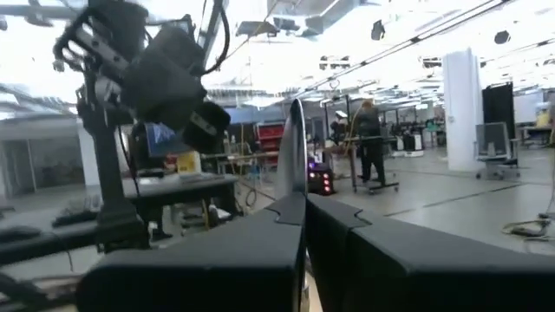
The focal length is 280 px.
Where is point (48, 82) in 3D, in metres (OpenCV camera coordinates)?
(-3.548, -1.149, 4.312)

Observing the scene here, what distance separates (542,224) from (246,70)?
15.122ft

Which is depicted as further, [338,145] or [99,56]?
[338,145]

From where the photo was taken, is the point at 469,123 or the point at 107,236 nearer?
the point at 107,236

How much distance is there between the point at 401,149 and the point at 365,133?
1687 millimetres

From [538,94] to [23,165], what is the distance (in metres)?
8.767

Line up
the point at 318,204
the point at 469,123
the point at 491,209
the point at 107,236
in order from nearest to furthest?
1. the point at 318,204
2. the point at 107,236
3. the point at 491,209
4. the point at 469,123

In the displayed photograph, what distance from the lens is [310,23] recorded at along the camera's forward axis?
4243mm

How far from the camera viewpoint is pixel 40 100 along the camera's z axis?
4.279 metres

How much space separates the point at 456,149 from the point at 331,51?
3.043 metres

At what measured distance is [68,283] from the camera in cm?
59.2

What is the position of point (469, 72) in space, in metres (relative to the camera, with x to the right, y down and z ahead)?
(3.519, -1.551, 5.107)

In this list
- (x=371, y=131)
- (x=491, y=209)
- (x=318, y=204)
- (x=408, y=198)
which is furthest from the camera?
(x=371, y=131)

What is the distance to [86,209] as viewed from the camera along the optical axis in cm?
96.7

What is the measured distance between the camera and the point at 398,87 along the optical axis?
5650mm

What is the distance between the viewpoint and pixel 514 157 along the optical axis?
15.484ft

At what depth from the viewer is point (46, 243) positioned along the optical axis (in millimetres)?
776

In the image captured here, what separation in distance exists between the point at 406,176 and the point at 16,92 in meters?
6.623

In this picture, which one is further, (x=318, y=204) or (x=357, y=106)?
(x=357, y=106)

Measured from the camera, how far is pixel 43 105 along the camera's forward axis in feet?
14.112

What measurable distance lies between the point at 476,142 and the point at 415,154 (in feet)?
3.657

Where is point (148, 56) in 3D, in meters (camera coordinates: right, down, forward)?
(-0.126, -0.098, 0.274)

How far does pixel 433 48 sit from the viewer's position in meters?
5.427
